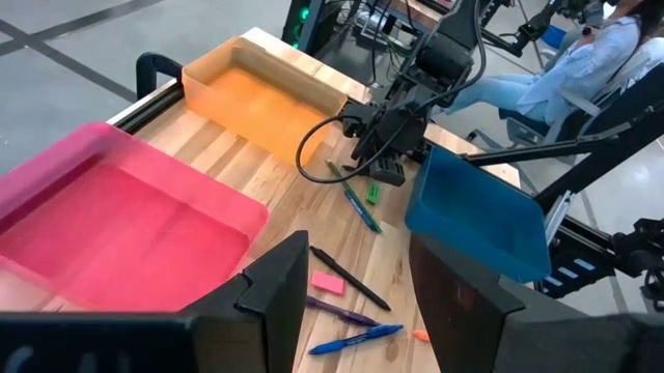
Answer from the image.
the black pen seen at <319, 253> camera range ... 49.5 cm
the blue pen seen at <381, 331> camera range ... 45.3 cm
the pink eraser camera range ... 47.1 cm
the pink eraser offset from gripper (L/R) ... left by 2.0 cm
the black pen seen at <319, 253> height off gripper centerline, wrist view ... down by 20.2 cm
the black pen seen at <319, 253> left or right of hand ... left
in-plane offset from the gripper axis to the blue pen seen at <381, 331> ... right by 5.2 cm; down by 27.9 cm
